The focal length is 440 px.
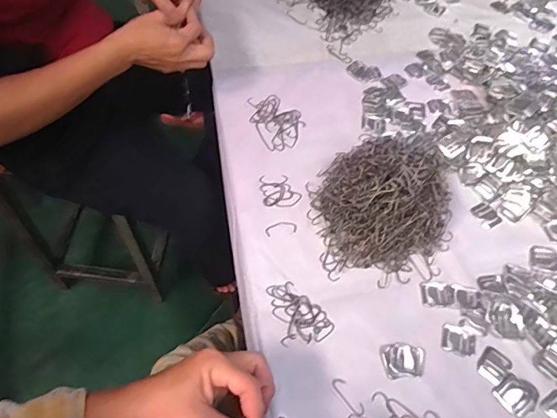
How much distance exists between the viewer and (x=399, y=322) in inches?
20.69

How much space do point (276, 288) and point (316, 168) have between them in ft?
0.606

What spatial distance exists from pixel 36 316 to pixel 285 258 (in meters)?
1.021

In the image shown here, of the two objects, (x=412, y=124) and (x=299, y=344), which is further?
(x=412, y=124)

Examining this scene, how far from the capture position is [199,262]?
1273 millimetres

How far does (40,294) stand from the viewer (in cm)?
126.6

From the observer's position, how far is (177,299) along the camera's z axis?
1316 mm

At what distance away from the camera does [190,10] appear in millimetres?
585

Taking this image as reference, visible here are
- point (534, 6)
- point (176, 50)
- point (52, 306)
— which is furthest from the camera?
point (52, 306)

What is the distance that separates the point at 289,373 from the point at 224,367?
0.461 ft

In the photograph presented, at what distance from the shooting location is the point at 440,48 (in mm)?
771

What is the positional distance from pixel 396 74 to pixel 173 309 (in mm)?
928

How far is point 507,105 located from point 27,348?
1.304m

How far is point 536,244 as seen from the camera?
1.948 ft

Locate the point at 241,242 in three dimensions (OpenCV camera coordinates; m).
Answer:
(-0.048, 0.042, 0.562)

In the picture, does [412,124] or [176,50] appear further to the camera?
[412,124]

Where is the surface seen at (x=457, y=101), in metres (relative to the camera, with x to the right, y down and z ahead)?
(0.280, -0.168, 0.706)

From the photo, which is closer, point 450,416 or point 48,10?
point 450,416

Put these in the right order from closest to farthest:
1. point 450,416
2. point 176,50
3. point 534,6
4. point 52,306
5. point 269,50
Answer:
point 450,416
point 176,50
point 269,50
point 534,6
point 52,306

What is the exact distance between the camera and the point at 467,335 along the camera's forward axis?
0.524 metres

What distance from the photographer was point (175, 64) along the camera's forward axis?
0.582 meters

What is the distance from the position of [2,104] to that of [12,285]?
3.276 ft

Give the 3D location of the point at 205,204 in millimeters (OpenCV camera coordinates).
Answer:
(-201, -14, 1215)
